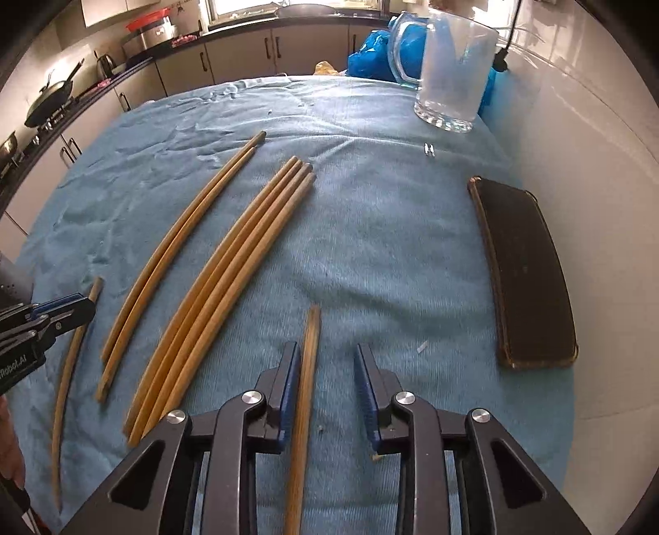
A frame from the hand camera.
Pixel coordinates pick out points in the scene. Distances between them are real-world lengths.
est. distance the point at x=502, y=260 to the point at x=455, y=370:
86 millimetres
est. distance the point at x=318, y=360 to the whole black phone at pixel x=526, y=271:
158 millimetres
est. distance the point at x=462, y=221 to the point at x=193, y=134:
298 millimetres
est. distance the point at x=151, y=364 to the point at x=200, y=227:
102 millimetres
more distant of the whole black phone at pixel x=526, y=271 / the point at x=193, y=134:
the point at x=193, y=134
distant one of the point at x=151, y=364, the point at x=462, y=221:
the point at x=462, y=221
